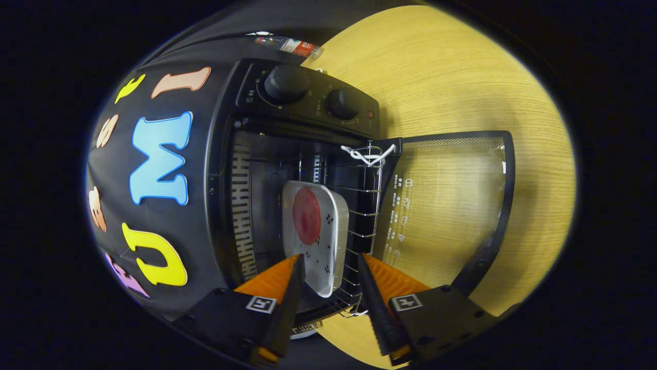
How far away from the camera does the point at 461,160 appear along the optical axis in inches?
5.00

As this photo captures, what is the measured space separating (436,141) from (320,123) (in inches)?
3.98

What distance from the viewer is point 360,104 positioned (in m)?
0.15

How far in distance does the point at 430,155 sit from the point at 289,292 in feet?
0.61

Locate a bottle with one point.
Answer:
(287, 45)

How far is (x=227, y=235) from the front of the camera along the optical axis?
109 mm

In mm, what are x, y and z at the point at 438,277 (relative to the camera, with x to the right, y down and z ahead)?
(119, 112, 138)

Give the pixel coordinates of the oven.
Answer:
(221,179)

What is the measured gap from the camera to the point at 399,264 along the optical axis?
7.10 inches

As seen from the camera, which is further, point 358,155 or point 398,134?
point 398,134

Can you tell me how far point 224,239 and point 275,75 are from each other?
152mm

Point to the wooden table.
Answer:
(451, 67)

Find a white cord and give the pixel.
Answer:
[385, 153]

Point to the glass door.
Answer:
(451,205)

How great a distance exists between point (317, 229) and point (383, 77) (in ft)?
0.85

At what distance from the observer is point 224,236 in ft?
0.35

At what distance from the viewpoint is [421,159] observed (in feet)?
0.53

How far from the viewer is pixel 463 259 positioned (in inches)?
4.75

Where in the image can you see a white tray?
[335,241]

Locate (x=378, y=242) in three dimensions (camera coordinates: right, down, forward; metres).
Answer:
(0.059, 0.075, 0.204)

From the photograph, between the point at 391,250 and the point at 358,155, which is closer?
the point at 358,155

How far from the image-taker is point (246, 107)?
0.316 ft

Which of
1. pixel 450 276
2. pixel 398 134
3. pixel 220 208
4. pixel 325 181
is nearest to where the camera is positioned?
pixel 220 208
